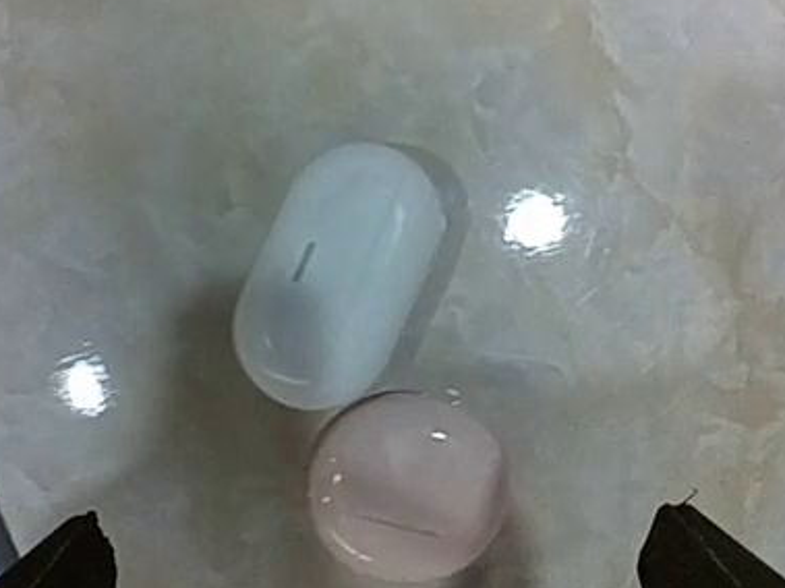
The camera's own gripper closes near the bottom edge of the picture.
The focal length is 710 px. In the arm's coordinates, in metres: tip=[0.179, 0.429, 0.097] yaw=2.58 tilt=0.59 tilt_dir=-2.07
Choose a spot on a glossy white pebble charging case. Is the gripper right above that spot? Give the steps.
Glossy white pebble charging case: at (342, 266)
Going straight down, the gripper lands at: (391, 465)
Error right in the picture: about -0.010 m
Error up in the picture: about 0.047 m
Picture right, in the arm's axes = (cos(yaw), sin(yaw)) = (cos(2.58), sin(2.58)) = (-0.846, 0.533)
Picture up, in the arm's axes = (-sin(yaw), cos(yaw)) = (-0.533, -0.846)
Move = error right * picture right + error up * picture up = -0.010 * (-0.846, 0.533) + 0.047 * (-0.533, -0.846) = (-0.017, -0.045) m
Goal = tip + move = (0.179, 0.429) + (-0.017, -0.045) = (0.162, 0.384) m
Length of the move = sqrt((-0.017)^2 + (-0.045)^2) = 0.048 m
Lined up (within 0.02 m)? 0.048 >= 0.02, so no
